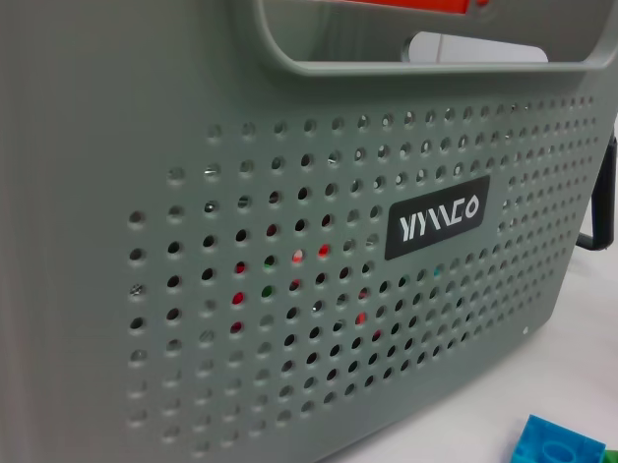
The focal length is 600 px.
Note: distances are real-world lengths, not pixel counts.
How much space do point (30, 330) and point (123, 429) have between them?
43mm

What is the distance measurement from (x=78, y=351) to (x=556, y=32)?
322 millimetres

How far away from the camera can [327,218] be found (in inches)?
7.47

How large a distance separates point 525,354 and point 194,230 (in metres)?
0.243

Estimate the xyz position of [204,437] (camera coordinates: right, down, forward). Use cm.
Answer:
(-3.3, 6.5, 18.9)

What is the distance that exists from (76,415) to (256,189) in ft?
0.251

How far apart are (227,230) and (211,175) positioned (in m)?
0.018

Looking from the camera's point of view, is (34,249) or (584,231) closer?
(34,249)

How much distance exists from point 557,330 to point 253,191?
0.268 m

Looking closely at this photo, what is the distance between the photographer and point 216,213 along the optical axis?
16.2 cm

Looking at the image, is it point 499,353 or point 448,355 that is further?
point 499,353

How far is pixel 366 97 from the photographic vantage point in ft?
0.580

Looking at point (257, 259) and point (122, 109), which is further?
point (257, 259)

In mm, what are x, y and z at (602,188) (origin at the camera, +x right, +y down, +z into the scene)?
(203, -30, 422)

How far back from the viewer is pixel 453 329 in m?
0.262

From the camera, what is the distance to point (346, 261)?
0.199m

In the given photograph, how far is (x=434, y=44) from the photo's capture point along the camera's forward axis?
596 millimetres

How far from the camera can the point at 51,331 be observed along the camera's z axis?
0.145 m

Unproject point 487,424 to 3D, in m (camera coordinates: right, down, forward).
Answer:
(0.082, 0.089, 0.277)

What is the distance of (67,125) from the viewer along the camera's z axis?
0.424 ft

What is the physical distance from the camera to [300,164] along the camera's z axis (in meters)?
0.173

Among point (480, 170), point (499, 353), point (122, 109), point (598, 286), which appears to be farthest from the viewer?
point (598, 286)

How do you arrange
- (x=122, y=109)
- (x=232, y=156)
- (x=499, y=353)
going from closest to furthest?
(x=122, y=109) → (x=232, y=156) → (x=499, y=353)
